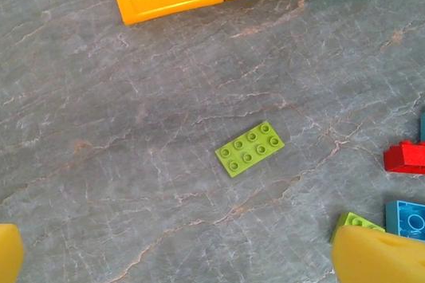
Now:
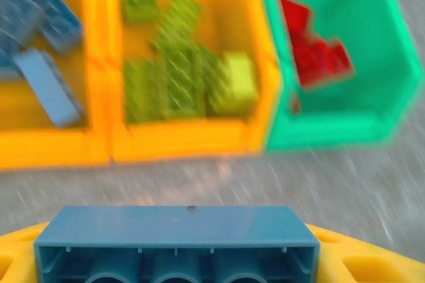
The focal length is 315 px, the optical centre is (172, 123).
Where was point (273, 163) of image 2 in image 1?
out of view
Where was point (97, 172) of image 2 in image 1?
[215, 20]
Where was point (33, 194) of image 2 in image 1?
[178, 38]
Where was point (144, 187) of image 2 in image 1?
[248, 23]
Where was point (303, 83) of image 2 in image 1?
out of view
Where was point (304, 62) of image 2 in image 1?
out of view
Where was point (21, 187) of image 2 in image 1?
[169, 36]
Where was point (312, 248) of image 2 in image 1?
on the gripper
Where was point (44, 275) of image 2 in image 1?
on the gripper
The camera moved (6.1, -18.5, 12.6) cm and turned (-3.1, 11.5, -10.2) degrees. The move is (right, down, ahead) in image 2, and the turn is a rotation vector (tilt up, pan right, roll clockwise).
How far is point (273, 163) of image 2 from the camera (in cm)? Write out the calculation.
Match in image 1: out of view, so can't triangulate
Depth by eye ≈ 28.6 cm
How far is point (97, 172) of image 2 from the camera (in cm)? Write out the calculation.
Match in image 1: (215, 20)
Lens distortion: small
Corrected for the turn = (215, 20) rotated by (3.1, -11.5, 10.2) degrees = (171, 6)
Shift in y = 6 - 172 = -166 px
Pixels from centre = 6 - 123 = -117 px
Depth = (focal length * move down - pixels from centre * move ahead) / shift = (315 * (-18.5) - (-117) * 12.6) / (-166) = (-5827.5 - (-1474.2)) / (-166) = -4353.3 / (-166) = 26.2 cm
